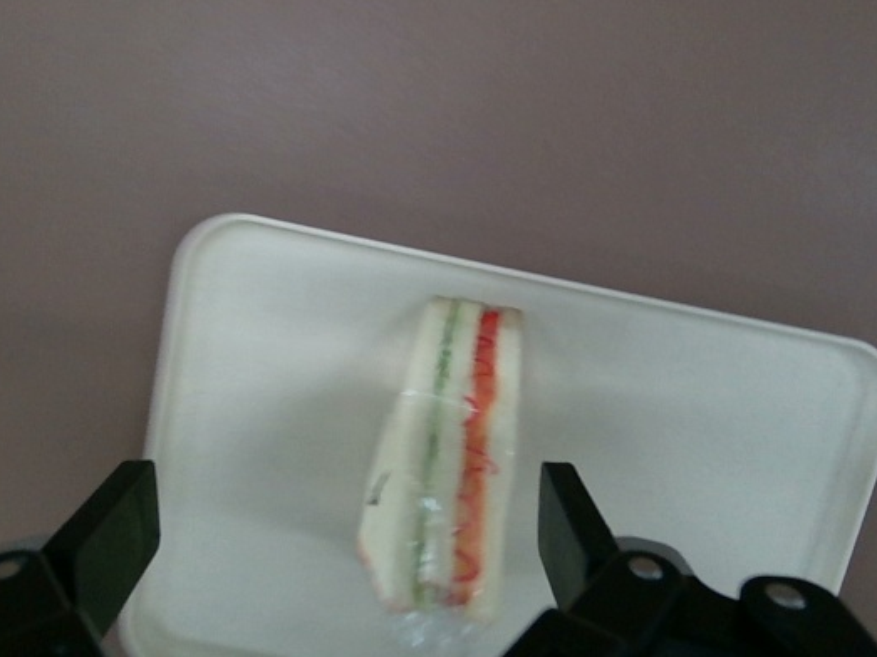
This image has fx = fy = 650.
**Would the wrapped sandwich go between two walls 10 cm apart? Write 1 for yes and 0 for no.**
1

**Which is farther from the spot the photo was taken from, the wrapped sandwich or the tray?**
tray

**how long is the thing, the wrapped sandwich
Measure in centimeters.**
14.1

